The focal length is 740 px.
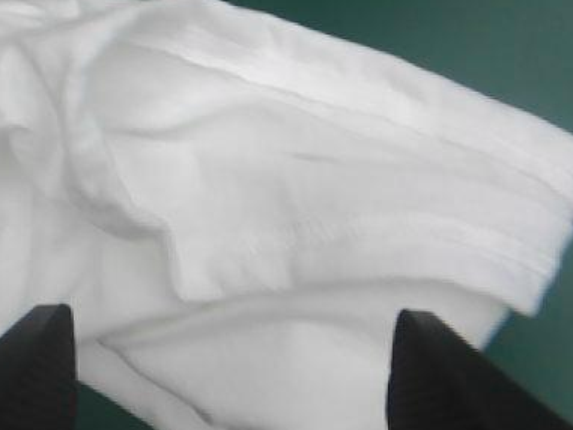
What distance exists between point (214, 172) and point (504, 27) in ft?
0.341

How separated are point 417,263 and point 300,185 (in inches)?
1.55

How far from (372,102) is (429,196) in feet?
0.108

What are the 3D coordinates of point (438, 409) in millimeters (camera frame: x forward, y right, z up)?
(101, 20, -25)

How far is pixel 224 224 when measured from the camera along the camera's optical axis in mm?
218

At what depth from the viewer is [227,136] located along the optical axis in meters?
0.222

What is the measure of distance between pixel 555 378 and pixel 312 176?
0.318 feet

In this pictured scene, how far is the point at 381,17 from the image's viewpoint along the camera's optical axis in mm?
247

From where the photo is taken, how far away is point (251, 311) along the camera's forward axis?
229 millimetres

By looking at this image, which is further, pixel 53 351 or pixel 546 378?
pixel 546 378

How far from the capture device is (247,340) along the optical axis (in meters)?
0.231

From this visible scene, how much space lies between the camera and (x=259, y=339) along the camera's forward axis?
0.755ft

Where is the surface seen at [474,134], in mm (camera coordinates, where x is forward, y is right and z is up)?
(219, 54, 23)

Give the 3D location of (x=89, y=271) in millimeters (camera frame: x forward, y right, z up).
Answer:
(224, -60, -17)

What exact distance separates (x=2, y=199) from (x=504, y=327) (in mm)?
158

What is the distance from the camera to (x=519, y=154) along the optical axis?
21.8 centimetres

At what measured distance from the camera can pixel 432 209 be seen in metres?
0.215

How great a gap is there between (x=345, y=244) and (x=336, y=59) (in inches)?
2.25

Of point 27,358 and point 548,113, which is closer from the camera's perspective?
point 27,358

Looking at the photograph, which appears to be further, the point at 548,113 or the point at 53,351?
the point at 548,113

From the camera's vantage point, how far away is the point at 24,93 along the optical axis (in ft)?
0.636
